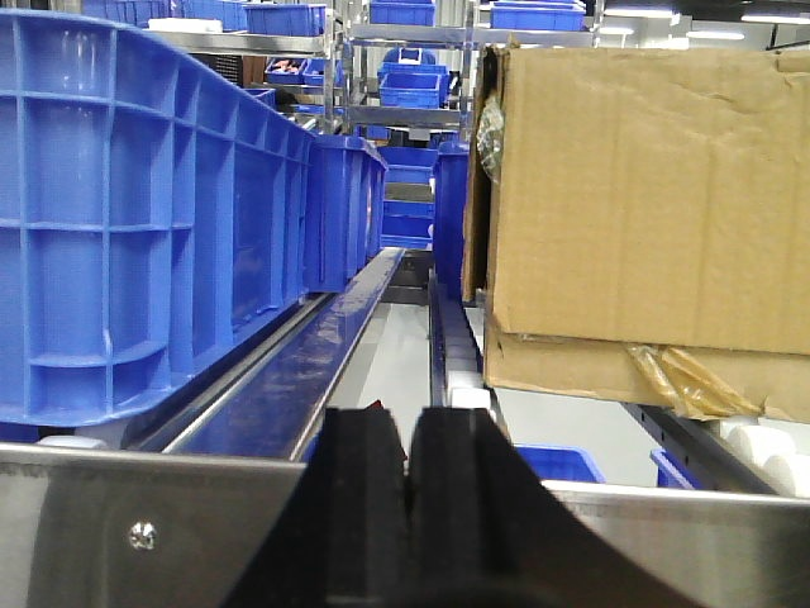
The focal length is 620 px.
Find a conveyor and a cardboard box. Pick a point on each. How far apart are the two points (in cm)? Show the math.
Conveyor: at (161, 519), depth ~ 18.9 cm
Cardboard box: at (646, 215), depth ~ 32.9 cm
Offset across the image ~ 22.8 cm
Depth offset = 32.9 - 18.9 = 14.0 cm
Distance = sqrt(offset across the image**2 + depth offset**2) = sqrt(22.8**2 + 14.0**2) = 26.8 cm
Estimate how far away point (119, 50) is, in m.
0.24
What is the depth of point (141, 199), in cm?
26.9
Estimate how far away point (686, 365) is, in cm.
33.6
